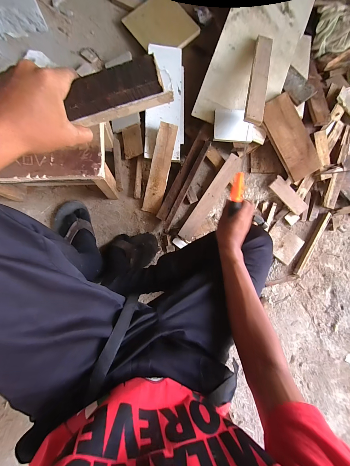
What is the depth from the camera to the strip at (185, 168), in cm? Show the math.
Edges: (210, 125), (161, 220)
Real span across the view: about 36.9 cm
Apparent span = sqrt((210 - 161)^2 + (220 - 125)^2) = 107 px
Focal length: about 210 px
Depth = focal length * real span / apparent span = 210 * 36.9 / 107 = 72.4 cm
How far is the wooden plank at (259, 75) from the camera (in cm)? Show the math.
Edges: (265, 36), (252, 124)
Real span across the view: about 27.7 cm
Apparent span = sqrt((265 - 252)^2 + (124 - 36)^2) = 89 px
Depth = focal length * real span / apparent span = 210 * 27.7 / 89 = 65.4 cm
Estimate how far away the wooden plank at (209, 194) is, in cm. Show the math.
Edges: (238, 156), (184, 240)
Real span across the view: about 35.0 cm
Apparent span = sqrt((238 - 184)^2 + (240 - 156)^2) = 100 px
Depth = focal length * real span / apparent span = 210 * 35.0 / 100 = 73.5 cm
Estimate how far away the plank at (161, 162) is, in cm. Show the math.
Edges: (169, 123), (150, 212)
Real span across the view: about 30.6 cm
Apparent span = sqrt((169 - 150)^2 + (212 - 123)^2) = 91 px
Depth = focal length * real span / apparent span = 210 * 30.6 / 91 = 70.6 cm
